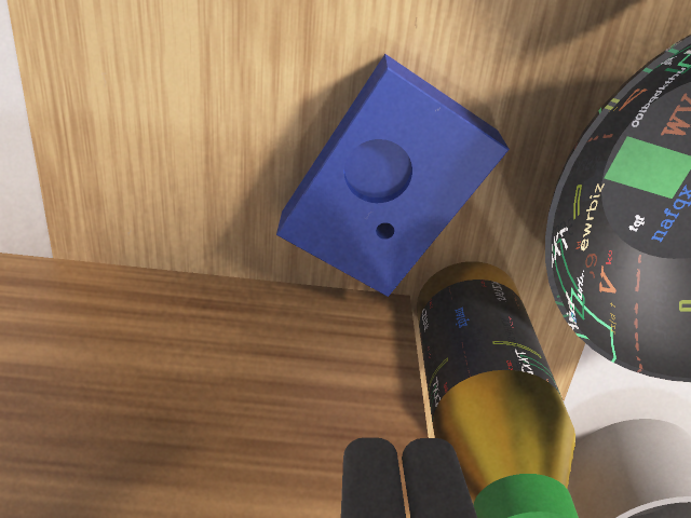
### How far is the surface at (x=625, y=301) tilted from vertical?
40°.

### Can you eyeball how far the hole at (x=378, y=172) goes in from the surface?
5 millimetres.

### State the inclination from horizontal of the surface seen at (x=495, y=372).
89°.

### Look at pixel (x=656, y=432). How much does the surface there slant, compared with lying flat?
81°.

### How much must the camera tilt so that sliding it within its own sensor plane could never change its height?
30°.

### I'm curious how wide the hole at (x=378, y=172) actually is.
25 millimetres.

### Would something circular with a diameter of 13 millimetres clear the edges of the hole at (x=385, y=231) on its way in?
No.

